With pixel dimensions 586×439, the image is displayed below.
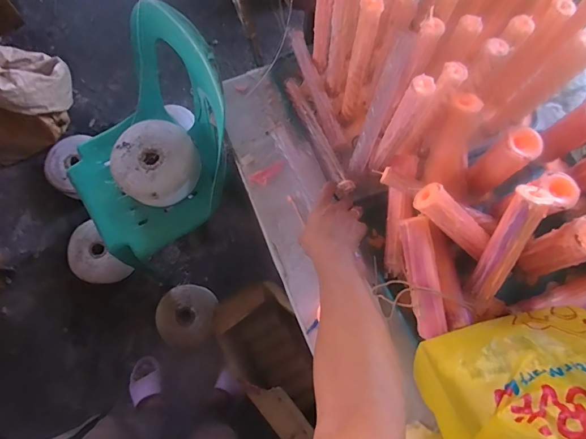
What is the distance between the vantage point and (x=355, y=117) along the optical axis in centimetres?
74.7

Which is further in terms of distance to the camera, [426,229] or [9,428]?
[9,428]

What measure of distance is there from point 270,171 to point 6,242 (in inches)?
47.90

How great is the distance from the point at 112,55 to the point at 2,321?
44.18 inches

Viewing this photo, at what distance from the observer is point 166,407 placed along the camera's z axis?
1.259 meters

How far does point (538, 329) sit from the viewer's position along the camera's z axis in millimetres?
558

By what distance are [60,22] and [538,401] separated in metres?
1.952

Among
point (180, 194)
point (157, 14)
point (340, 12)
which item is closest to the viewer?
point (340, 12)

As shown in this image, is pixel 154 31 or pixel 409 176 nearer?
pixel 409 176

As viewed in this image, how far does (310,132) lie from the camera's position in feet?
2.371

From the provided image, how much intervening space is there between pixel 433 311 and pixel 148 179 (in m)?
0.746

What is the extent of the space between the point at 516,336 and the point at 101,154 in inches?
40.95

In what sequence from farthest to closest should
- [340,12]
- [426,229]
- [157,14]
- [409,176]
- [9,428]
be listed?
1. [9,428]
2. [157,14]
3. [409,176]
4. [426,229]
5. [340,12]

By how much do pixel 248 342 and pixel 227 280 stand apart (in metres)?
0.245

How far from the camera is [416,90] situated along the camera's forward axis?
478mm

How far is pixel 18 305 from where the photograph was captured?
136.3 centimetres

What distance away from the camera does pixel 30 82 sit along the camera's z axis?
1308mm

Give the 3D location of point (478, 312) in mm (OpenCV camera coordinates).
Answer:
(321, 161, 665)

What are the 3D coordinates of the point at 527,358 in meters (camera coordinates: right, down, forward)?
(0.316, 0.188, 0.517)

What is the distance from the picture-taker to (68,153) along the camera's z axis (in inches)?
55.26

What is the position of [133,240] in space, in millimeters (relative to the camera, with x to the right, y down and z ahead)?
(-429, 57, 1038)

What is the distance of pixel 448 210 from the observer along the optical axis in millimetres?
583

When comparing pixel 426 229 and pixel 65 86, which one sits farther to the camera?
pixel 65 86
